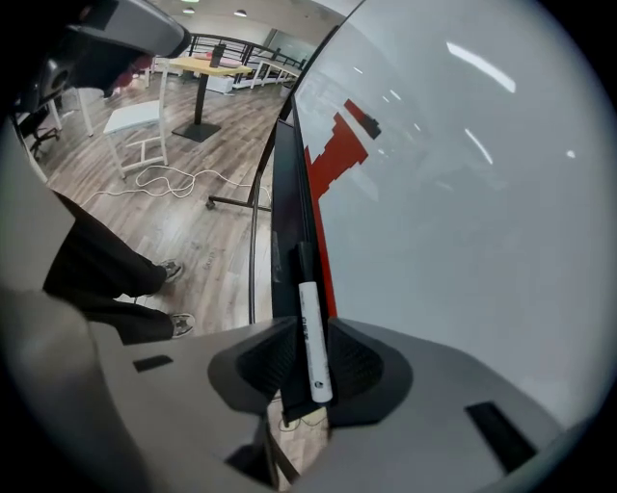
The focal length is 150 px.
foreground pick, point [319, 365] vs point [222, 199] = Point [319, 365]
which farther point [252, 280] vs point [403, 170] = Point [252, 280]
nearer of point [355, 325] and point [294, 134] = Point [355, 325]
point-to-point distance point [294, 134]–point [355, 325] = 13.0 inches
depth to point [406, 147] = 2.9 inches
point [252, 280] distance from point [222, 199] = 27.2 inches
